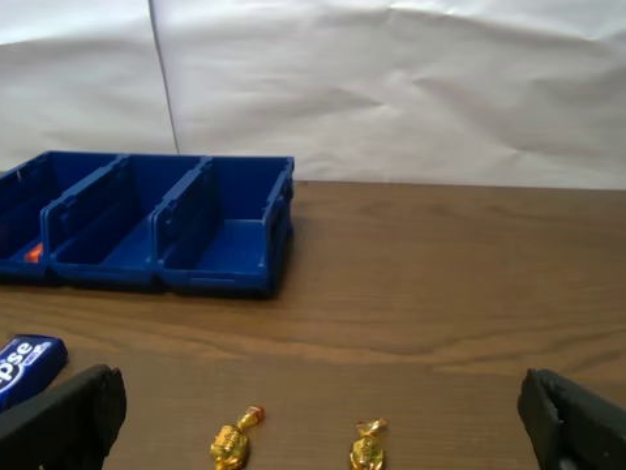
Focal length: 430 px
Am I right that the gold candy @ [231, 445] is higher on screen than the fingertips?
No.
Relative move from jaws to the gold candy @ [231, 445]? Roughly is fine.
58 millimetres left / 153 millimetres down / 90 millimetres forward.
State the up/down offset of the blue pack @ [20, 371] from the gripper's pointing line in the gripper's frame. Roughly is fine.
136 millimetres down.
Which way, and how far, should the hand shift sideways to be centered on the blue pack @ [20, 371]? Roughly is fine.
205 millimetres left.
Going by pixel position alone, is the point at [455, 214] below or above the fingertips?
Above.
